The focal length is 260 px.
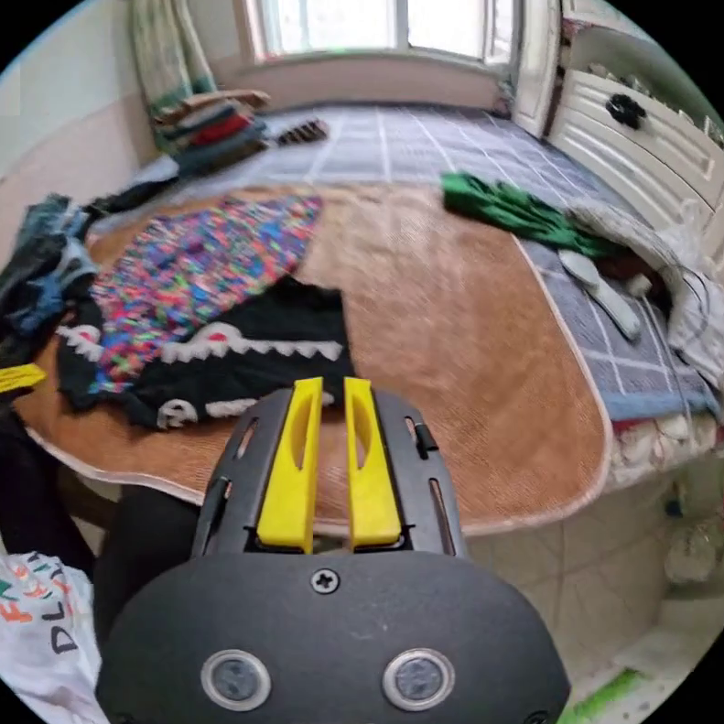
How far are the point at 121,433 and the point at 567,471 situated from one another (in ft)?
1.90

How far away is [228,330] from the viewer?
0.33 metres

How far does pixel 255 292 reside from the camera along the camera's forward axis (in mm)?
367

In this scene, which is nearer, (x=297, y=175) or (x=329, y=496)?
(x=329, y=496)

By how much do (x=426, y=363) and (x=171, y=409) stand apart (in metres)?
0.32

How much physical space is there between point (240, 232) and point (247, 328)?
27.0 centimetres

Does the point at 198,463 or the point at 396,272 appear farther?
the point at 396,272

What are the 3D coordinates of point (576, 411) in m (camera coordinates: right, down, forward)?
(0.290, 0.058, 0.277)

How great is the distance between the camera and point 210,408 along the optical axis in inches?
10.34

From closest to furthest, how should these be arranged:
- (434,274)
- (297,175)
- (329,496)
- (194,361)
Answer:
1. (329,496)
2. (194,361)
3. (434,274)
4. (297,175)

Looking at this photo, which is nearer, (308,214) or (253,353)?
(253,353)

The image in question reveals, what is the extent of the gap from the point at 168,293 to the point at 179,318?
8.5cm

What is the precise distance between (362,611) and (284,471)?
4.6cm

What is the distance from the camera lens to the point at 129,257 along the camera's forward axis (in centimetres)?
45.1

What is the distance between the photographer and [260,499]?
62 mm

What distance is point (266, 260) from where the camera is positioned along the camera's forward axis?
0.41m

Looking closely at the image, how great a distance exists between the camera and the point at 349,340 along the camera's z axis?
12.76 inches

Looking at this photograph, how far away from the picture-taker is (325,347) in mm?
314

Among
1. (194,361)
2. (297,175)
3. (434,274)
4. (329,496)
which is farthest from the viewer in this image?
(297,175)

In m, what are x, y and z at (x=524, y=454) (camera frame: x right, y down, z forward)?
(0.190, 0.101, 0.254)

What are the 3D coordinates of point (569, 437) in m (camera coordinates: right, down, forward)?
(0.267, 0.088, 0.261)

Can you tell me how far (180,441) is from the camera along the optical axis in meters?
0.25

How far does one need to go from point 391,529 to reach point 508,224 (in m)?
0.59
